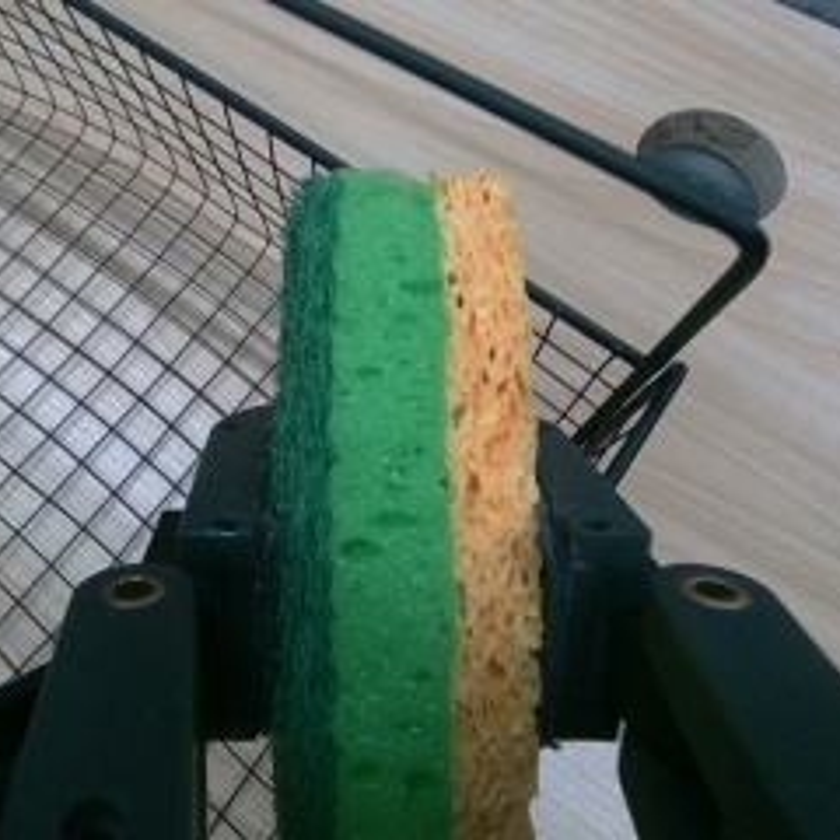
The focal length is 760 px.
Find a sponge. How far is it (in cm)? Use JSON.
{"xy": [404, 425], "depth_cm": 7.6}
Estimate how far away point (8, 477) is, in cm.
21.5
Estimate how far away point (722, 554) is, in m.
0.205
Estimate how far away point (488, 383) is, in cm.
7.8
